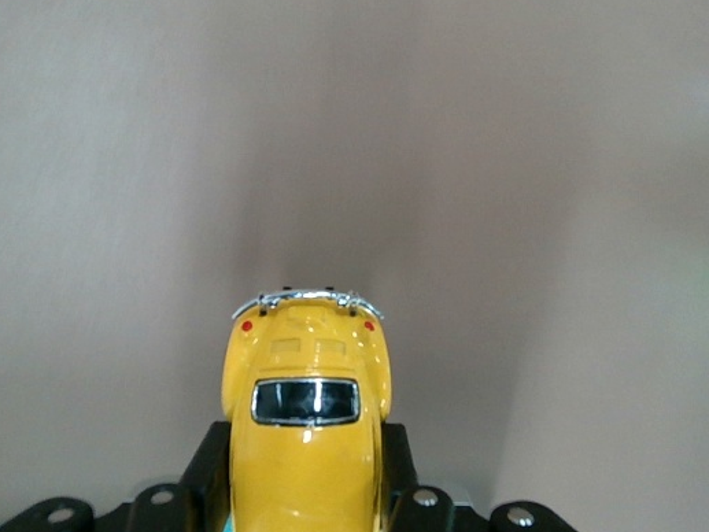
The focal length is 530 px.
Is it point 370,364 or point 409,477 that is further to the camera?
point 370,364

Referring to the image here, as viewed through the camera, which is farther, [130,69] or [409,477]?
[130,69]

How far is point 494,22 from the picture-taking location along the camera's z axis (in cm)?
25.9

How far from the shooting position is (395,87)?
252 mm

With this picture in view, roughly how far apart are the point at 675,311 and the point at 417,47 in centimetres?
22.9

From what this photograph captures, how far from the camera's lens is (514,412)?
1.031 feet

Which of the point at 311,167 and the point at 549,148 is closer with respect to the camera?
the point at 311,167

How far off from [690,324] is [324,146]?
10.23 inches

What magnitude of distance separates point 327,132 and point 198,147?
59 millimetres

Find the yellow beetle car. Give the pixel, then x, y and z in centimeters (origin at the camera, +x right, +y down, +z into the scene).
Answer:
[303,444], at (-1.3, 4.5, 13.4)

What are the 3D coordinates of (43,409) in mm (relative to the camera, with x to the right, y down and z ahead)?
(-142, 65, 238)

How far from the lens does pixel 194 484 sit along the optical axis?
4.90 inches

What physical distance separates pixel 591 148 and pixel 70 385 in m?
0.289

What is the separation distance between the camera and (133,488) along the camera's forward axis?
257 mm

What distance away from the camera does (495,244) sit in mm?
286

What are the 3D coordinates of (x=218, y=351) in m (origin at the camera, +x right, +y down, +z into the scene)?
(-0.065, 0.041, 0.255)

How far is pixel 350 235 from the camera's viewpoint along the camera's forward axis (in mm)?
262

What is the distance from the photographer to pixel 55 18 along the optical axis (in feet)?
0.676
